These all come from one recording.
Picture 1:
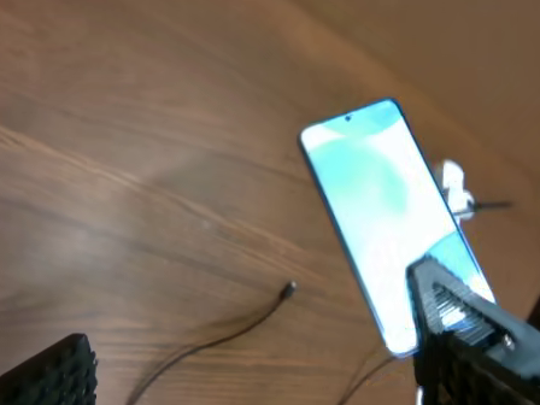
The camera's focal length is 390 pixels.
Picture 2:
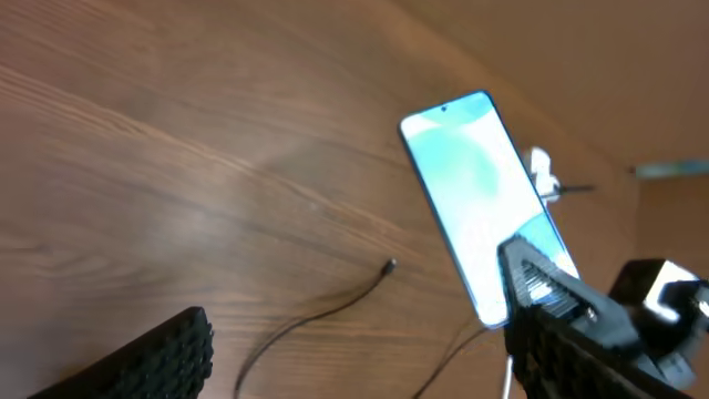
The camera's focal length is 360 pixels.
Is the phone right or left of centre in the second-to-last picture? Right.
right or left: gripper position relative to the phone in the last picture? Left.
